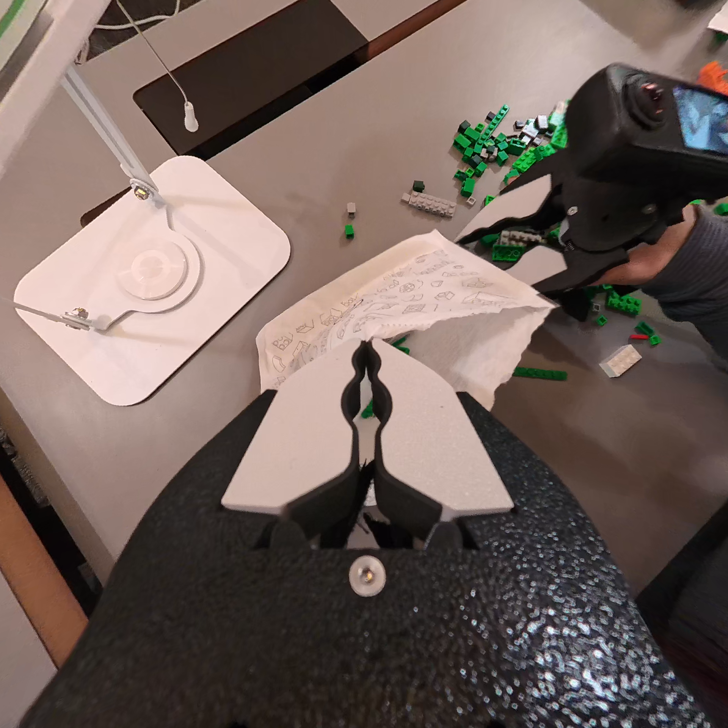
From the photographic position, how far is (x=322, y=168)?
1.065 feet

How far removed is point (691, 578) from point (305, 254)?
0.450 m

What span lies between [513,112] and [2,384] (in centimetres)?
58.5

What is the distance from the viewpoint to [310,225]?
31.3 cm

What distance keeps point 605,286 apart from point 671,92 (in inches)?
8.12

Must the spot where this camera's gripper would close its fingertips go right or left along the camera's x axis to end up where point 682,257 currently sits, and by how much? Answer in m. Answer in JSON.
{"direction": "right", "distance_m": 0.227}

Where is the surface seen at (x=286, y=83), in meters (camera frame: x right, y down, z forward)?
(-0.086, -0.312, 0.340)

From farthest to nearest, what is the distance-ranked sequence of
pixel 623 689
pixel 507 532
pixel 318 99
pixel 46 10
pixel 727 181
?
pixel 318 99, pixel 727 181, pixel 46 10, pixel 507 532, pixel 623 689

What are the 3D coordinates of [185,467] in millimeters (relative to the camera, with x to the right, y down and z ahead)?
(-42, 24, 72)

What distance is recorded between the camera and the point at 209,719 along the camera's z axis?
0.037m

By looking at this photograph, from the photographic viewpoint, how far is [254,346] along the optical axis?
0.952ft

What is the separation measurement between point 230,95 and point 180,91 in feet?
0.175

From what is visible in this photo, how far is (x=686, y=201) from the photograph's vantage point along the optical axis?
0.177m

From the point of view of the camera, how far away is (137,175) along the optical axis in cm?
27.3

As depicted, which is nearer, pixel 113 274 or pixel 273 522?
pixel 273 522

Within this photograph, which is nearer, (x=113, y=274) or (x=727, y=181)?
(x=727, y=181)

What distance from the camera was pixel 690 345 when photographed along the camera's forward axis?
0.307 meters

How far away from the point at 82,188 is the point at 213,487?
1.329ft

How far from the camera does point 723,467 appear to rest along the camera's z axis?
0.288m

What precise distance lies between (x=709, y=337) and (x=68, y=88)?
0.519 m

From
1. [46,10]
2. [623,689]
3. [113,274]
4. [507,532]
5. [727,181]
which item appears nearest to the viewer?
[623,689]

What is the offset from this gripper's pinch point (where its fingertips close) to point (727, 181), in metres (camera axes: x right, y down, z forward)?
(0.190, -0.086, 0.016)

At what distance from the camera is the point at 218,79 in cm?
33.7

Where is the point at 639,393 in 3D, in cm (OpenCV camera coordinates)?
(26.8, 2.8, 29.7)

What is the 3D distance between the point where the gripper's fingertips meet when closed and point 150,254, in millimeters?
267

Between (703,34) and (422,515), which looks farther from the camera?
(703,34)

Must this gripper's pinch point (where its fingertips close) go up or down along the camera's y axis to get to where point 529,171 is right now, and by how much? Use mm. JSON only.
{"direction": "up", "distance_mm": 143}
